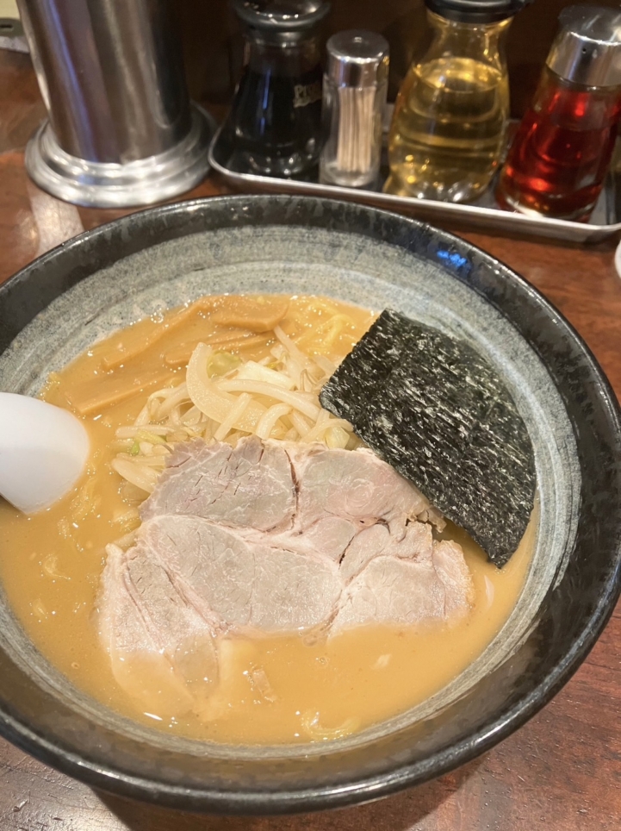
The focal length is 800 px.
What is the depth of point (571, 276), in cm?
33.4
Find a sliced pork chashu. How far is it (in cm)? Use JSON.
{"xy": [270, 557], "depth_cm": 25.1}
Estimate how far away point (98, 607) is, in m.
0.243
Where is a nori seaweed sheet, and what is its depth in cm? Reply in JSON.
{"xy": [440, 427], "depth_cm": 26.0}
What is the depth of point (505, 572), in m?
0.250
